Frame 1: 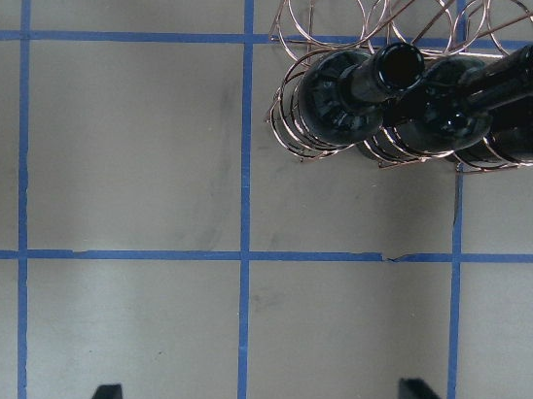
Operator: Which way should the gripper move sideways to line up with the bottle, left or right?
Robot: Right.
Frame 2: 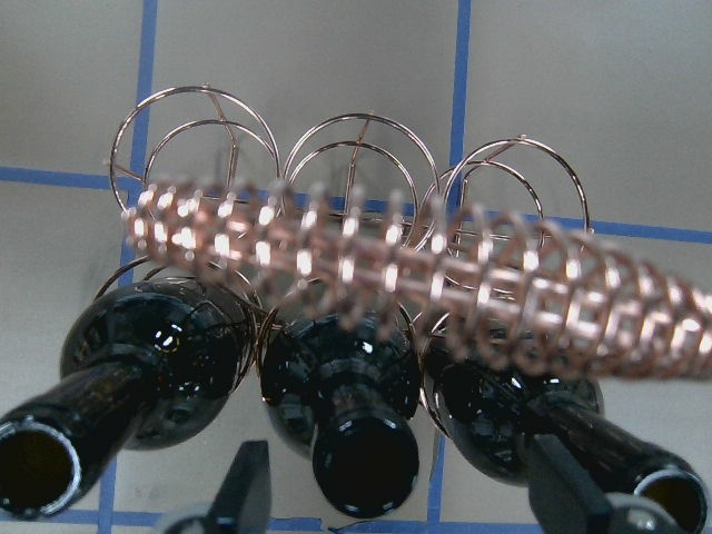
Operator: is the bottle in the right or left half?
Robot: Left.
